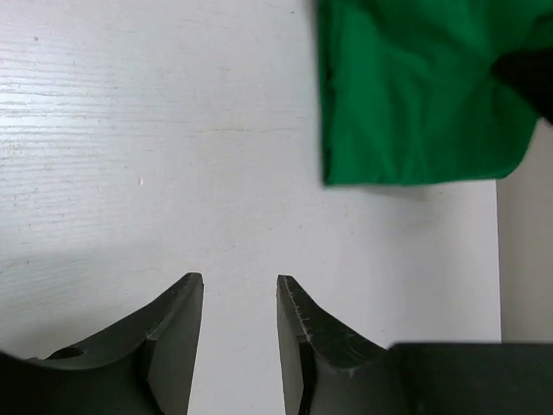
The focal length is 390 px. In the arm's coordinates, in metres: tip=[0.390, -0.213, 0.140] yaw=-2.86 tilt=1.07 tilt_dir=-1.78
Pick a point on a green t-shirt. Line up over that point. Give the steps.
Green t-shirt: pixel (408, 97)
Going straight down, the gripper lands at: (116, 265)
Offset right in the picture ≈ 0.271 m
Offset up in the picture ≈ 0.156 m
Picture right, in the arm's axes = (cos(yaw), sin(yaw)) = (cos(-2.86), sin(-2.86)) = (-0.961, -0.278)
Picture up, in the arm's axes = (-sin(yaw), cos(yaw)) = (0.278, -0.961)
Move = offset right × picture right + offset up × picture up = 0.271 × (-0.961, -0.278) + 0.156 × (0.278, -0.961) = (-0.217, -0.225) m
New position = tip + move = (0.390, -0.213) + (-0.217, -0.225) = (0.173, -0.438) m
Distance to move = √((-0.217)² + (-0.225)²) = 0.313 m
Lined up before the move (within 0.02 m)? 0.313 ≥ 0.02, so no
